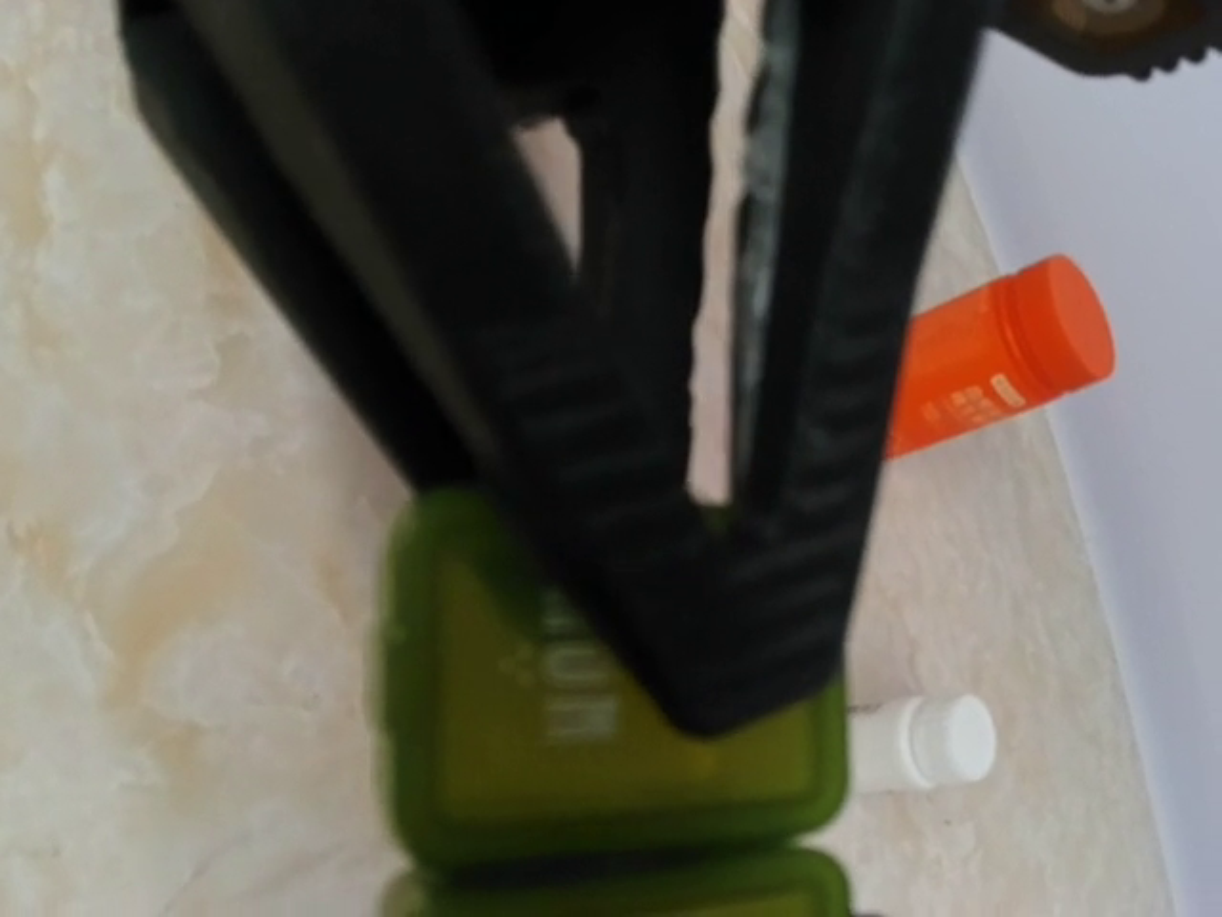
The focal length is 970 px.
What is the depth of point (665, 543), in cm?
6.7
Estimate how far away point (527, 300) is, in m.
0.057
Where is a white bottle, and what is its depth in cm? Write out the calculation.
Location: (913, 744)
Opposite edges: (921, 697), (924, 789)
Apparent size = √((924 − 921)² + (789 − 697)²) = 92 px
Physical size ≈ 3.1 cm
Depth = focal length × physical size ÷ apparent size = 970 × 3.1 ÷ 92 = 32.7 cm
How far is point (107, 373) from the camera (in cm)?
22.2
